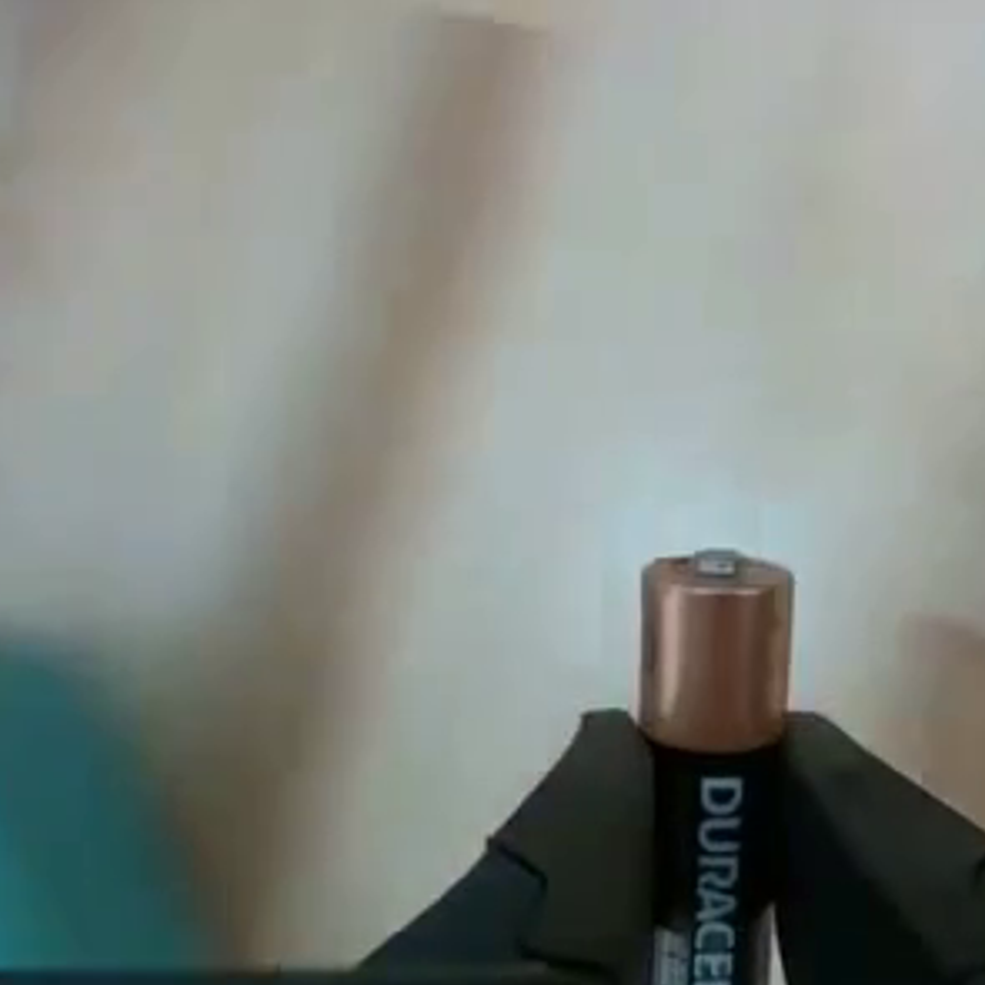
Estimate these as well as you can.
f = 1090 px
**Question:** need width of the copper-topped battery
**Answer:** ~1.2 cm

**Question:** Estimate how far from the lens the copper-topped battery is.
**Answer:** ~8.7 cm

